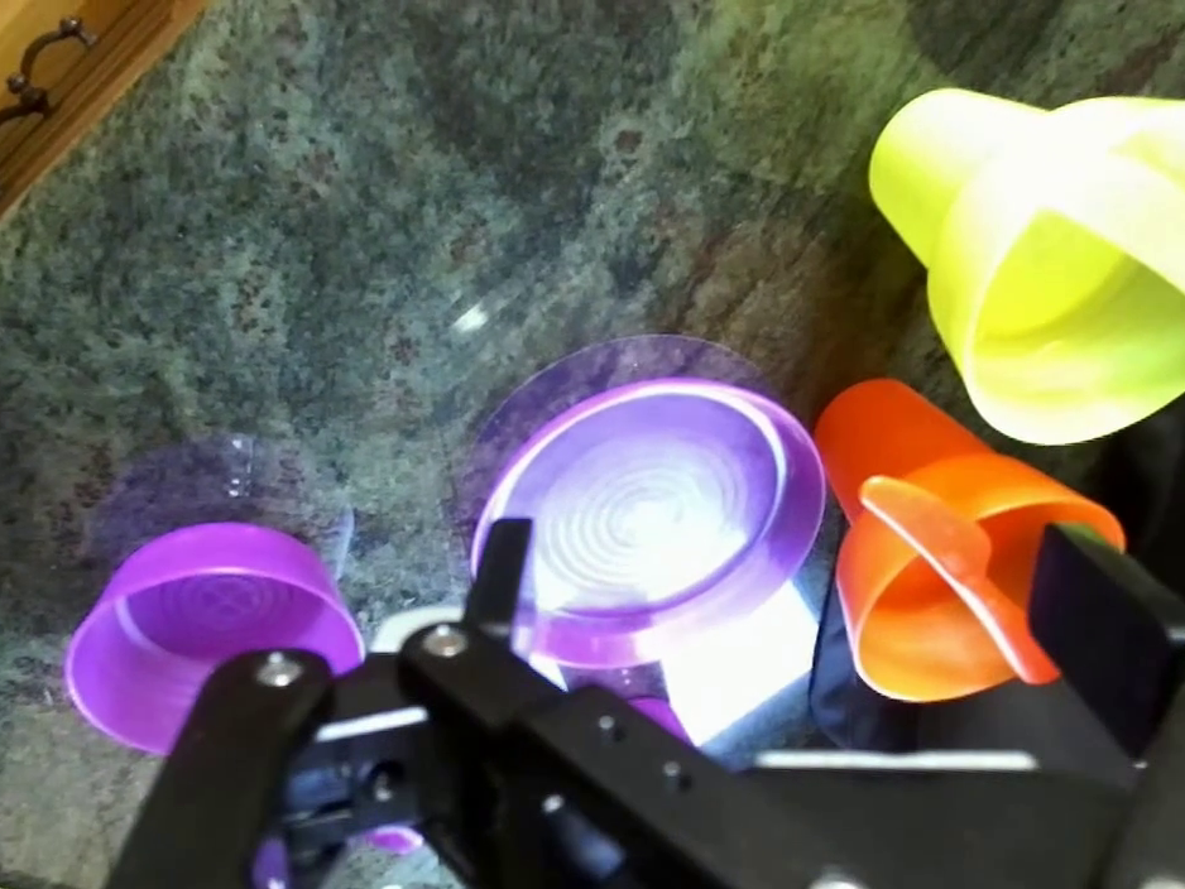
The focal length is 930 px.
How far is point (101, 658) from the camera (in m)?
0.404
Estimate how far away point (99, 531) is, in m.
0.400
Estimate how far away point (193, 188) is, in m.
0.328
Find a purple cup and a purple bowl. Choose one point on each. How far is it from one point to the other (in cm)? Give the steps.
Purple cup: pixel (187, 601), depth ≈ 43.2 cm
Purple bowl: pixel (665, 484), depth ≈ 47.1 cm
Difference across the image ≈ 23.1 cm
Depth difference = 47.1 − 43.2 = 3.9 cm
Distance = √(difference across the image² + depth difference²) = √(23.1² + 3.9²) = 23.4 cm
